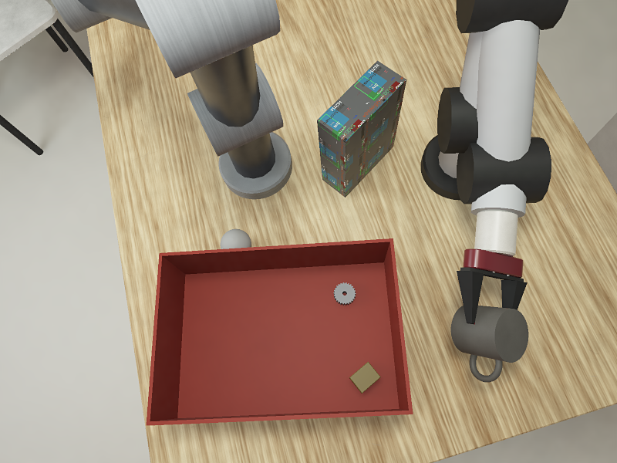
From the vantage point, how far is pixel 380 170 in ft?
2.956

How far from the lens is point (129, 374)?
61.90 inches

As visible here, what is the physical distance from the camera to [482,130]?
2.242 ft

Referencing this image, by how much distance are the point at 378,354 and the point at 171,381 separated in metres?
0.347

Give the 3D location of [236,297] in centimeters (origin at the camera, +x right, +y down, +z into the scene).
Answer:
(-13.1, 12.0, 83.0)

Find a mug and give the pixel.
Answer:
(490, 337)

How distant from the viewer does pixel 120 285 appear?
1686 millimetres

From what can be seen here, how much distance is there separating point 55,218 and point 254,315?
4.429 feet

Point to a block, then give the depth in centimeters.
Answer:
(365, 377), 74.4 centimeters

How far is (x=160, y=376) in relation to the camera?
706 mm

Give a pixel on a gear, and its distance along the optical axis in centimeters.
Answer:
(342, 290), 80.5 centimeters

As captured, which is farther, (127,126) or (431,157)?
(127,126)

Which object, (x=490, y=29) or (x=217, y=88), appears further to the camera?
(x=490, y=29)

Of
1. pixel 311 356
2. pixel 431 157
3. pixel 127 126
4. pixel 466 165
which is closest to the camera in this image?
pixel 466 165

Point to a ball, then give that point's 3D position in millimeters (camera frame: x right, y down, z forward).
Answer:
(235,239), at (-130, 14, 812)

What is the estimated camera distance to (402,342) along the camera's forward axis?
66.9 centimetres

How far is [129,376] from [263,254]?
1.079 meters

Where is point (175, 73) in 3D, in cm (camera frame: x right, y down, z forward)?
(-13.3, -15.7, 45.4)

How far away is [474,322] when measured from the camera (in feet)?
2.220

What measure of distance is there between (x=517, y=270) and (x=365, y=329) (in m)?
0.265

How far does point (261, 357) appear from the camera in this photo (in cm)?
79.0
